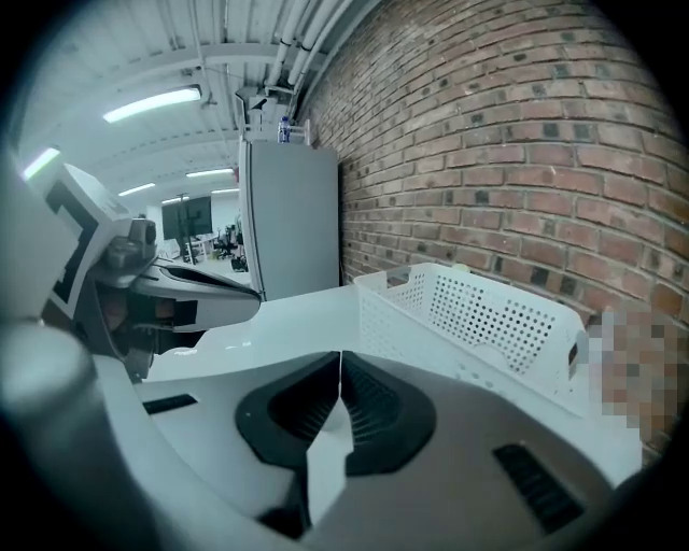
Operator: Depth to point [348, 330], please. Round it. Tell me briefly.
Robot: Point [348, 330] sits 48cm from the camera.
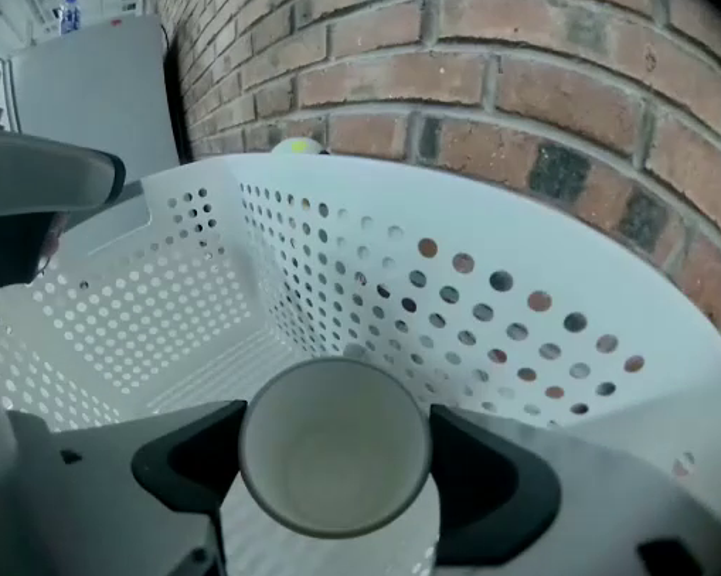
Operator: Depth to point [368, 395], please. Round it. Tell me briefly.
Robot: Point [368, 395] sits 10cm from the camera.
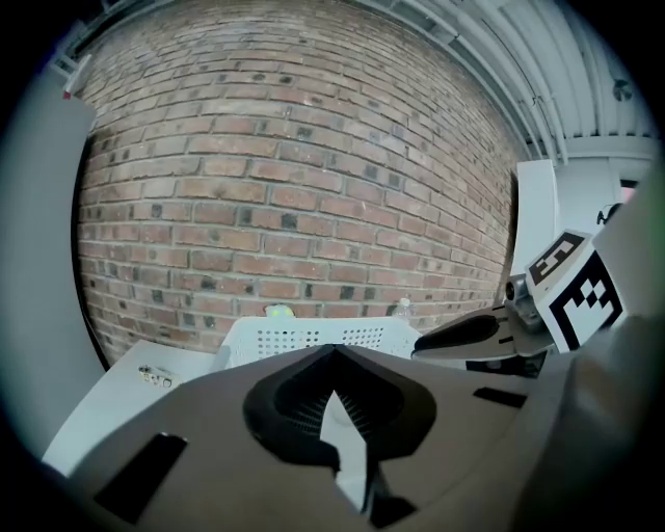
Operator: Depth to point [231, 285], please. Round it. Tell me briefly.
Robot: Point [231, 285] sits 36cm from the camera.
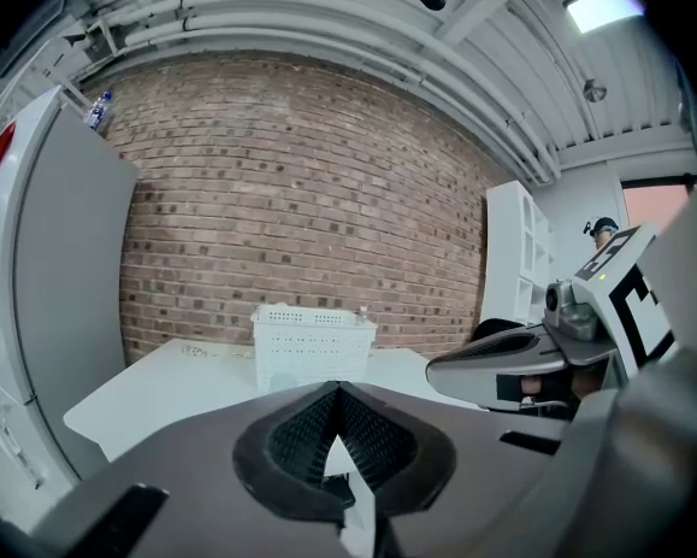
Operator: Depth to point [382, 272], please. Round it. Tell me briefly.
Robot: Point [382, 272] sits 93cm from the camera.
